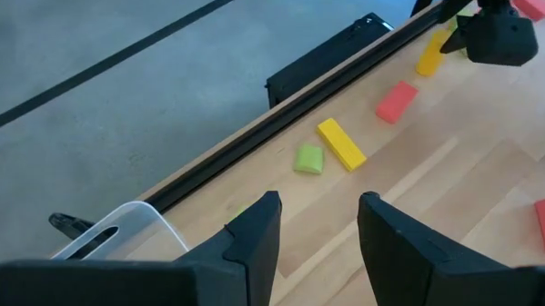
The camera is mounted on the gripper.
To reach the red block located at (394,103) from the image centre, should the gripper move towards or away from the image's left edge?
away from
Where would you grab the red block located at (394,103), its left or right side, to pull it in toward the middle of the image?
left
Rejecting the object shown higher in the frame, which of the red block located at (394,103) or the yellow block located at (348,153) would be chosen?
the yellow block
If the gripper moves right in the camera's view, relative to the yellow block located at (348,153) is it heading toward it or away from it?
toward it
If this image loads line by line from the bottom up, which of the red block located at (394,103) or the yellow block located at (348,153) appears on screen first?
the yellow block
